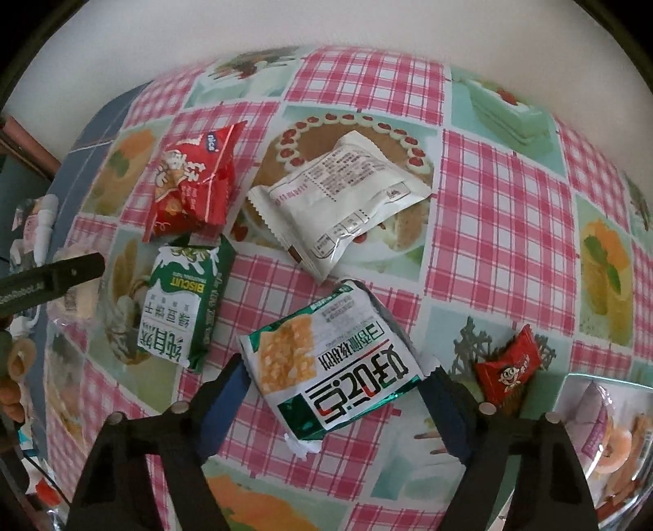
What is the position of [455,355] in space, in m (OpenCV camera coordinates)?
(0.065, 0.036, 0.116)

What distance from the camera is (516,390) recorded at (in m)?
0.107

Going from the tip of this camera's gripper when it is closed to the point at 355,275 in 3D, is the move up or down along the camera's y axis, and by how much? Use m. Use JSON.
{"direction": "up", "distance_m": 0.043}

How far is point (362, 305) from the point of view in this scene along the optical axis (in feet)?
0.337

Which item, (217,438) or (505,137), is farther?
(505,137)

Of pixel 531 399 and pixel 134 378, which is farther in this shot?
pixel 134 378

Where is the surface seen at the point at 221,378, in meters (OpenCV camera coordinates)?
(-0.042, 0.035, 0.086)

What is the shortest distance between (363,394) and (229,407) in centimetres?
5.3

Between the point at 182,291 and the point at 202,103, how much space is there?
188 millimetres

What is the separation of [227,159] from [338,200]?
2.75 inches

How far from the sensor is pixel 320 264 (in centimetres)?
12.0

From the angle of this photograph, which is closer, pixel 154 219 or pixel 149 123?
pixel 154 219

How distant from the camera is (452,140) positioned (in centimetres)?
13.7

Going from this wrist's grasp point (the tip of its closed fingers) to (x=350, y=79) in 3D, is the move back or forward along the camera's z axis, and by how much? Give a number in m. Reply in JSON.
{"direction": "forward", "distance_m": 0.019}

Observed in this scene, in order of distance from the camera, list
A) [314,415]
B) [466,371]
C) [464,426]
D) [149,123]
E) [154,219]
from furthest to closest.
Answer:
[149,123]
[154,219]
[466,371]
[314,415]
[464,426]

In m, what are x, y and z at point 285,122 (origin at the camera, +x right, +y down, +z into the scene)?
(-0.032, -0.119, 0.151)

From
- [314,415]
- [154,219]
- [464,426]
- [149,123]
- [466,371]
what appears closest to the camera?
[464,426]

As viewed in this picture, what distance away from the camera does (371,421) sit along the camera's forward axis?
11.4 centimetres

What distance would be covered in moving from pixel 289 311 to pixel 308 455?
80 mm

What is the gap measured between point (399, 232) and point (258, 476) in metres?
0.162

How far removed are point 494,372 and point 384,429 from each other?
0.209 feet

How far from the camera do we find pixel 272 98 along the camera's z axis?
0.154 metres

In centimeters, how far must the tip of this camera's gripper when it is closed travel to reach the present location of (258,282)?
5.7

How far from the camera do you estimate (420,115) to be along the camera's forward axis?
14.1 cm

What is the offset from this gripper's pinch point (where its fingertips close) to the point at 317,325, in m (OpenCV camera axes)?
(-0.006, -0.021, -0.028)

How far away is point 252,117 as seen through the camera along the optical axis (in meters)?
0.155

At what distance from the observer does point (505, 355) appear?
0.105 meters
